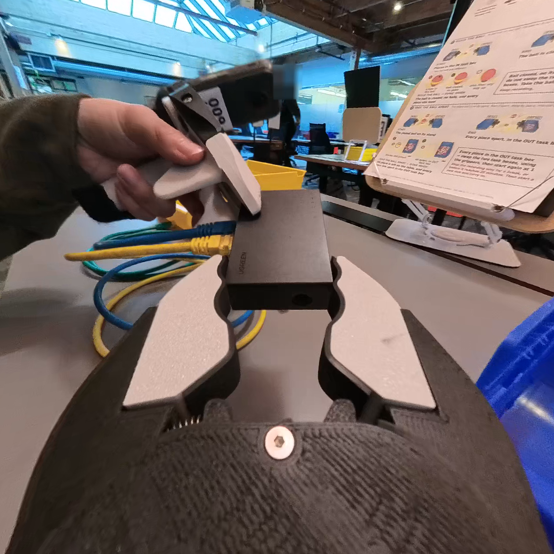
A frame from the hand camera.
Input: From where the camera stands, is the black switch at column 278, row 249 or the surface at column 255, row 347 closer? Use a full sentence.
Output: Measured from the camera, the closer of the black switch at column 278, row 249 and the surface at column 255, row 347 is the black switch at column 278, row 249.
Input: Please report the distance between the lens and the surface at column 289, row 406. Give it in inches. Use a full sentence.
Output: The distance from the camera to the surface at column 289, row 406 is 7.2 in.
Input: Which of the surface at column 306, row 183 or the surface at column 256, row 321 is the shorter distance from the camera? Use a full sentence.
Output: Of the surface at column 306, row 183 and the surface at column 256, row 321, the one in front from the camera's view is the surface at column 256, row 321.
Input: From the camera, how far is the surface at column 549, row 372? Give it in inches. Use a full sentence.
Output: The estimated depth of the surface at column 549, row 372 from the camera is 8.8 in.
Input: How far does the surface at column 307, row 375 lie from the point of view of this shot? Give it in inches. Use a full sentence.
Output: The camera's distance to the surface at column 307, row 375 comes out to 8.2 in.
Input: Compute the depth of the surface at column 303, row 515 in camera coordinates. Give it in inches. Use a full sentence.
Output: From the lens, the surface at column 303, row 515 is about 1.7 in away.
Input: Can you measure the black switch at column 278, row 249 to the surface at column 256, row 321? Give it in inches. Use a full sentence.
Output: distance from the black switch at column 278, row 249 to the surface at column 256, row 321 is roughly 5.8 in
